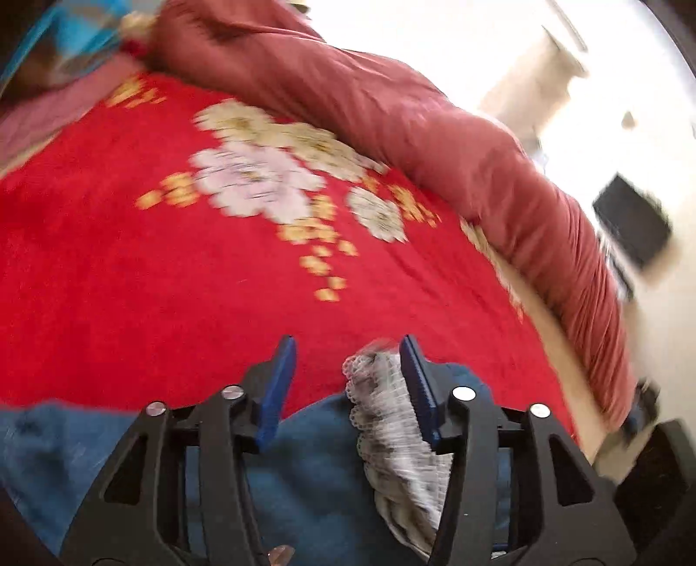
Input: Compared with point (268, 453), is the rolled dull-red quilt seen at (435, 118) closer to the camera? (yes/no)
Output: no
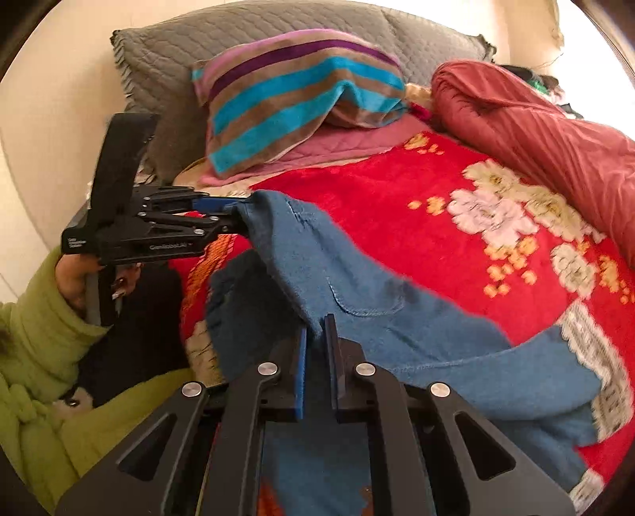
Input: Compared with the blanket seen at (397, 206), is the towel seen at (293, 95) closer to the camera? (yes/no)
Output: no
